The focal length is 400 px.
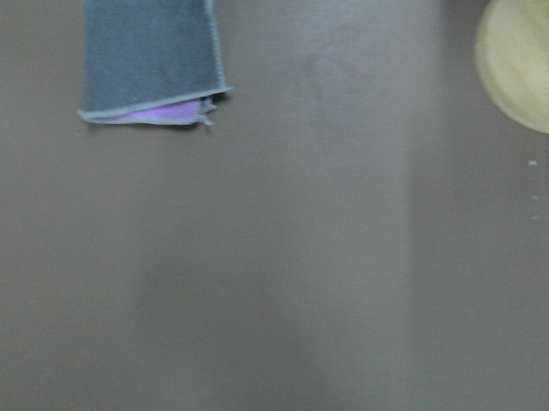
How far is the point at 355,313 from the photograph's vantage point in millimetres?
339

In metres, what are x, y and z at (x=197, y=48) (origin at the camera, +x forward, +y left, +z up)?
(0.357, 0.070, 0.141)

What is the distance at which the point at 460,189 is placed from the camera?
33.8 centimetres

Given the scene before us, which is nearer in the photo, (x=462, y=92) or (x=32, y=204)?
(x=462, y=92)

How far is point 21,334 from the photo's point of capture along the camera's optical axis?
1.175ft

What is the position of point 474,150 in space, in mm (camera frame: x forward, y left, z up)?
(340, -171, 46)

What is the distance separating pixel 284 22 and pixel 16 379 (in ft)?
1.324

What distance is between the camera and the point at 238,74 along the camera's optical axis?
0.359 m

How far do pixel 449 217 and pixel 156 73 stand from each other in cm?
28.6

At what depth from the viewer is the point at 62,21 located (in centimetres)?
37.5

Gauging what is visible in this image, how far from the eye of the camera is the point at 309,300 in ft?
1.122

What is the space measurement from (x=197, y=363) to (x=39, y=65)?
0.314 meters

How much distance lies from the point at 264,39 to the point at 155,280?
0.238 m

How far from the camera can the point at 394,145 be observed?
1.131 ft

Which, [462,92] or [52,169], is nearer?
[462,92]

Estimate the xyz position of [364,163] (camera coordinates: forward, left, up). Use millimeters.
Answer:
(346, -77, 36)

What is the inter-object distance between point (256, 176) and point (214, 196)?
0.041 metres

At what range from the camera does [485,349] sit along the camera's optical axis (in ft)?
1.079

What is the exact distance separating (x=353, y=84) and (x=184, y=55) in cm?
15.3

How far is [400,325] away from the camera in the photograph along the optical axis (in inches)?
13.19
